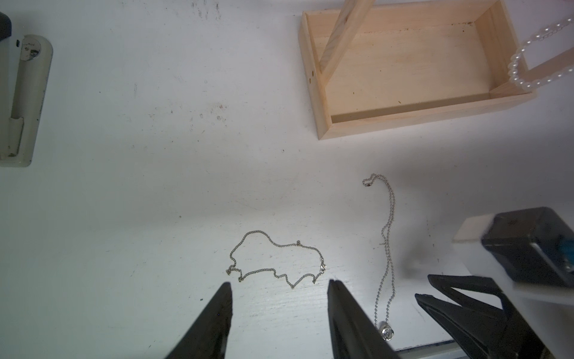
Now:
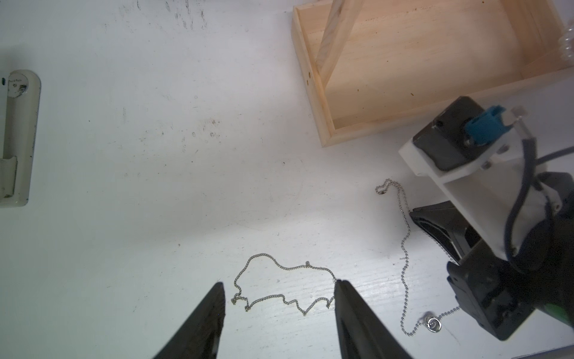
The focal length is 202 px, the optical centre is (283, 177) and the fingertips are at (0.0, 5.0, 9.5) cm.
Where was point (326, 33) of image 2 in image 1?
[331, 38]
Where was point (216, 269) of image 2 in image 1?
[214, 241]
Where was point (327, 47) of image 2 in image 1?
[332, 50]
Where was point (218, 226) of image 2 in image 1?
[218, 202]
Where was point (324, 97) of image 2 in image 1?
[324, 94]
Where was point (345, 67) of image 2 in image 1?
[343, 72]
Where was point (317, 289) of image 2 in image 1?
[306, 266]
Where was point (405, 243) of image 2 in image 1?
[385, 230]
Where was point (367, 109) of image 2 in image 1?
[360, 110]
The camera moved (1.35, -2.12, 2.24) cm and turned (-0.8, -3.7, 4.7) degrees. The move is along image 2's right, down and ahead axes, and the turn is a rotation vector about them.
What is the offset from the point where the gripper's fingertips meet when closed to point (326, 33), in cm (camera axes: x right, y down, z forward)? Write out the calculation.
In image 1: (331, 38)
Lens distortion: small
Without the rotation = (331, 38) rotated by (0.8, 3.7, -4.7) degrees = (333, 27)
Parallax in x = 333 - 326 = 7 px, too small to triangulate
Estimated depth ~ 18.0 cm
Right of the camera ~ 3.8 cm
Down from the camera ~ -12.0 cm
Offset = (right, down, depth) - fingertips = (3.8, -12.0, 18.0) - (0.0, 5.0, 9.5) = (3.8, -17.0, 8.5) cm
Between the fingers? no
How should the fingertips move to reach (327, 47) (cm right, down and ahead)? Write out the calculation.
In image 1: (332, 50)
Lens distortion: small
Without the rotation = (332, 50) rotated by (0.8, 3.7, -4.7) degrees = (335, 40)
Parallax in x = 335 - 327 = 8 px, too small to triangulate
Estimated depth ~ 18.4 cm
Right of the camera ~ 4.1 cm
Down from the camera ~ -11.1 cm
Offset = (right, down, depth) - fingertips = (4.1, -11.1, 18.4) - (0.0, 5.0, 9.5) = (4.1, -16.1, 8.9) cm
Between the fingers? no
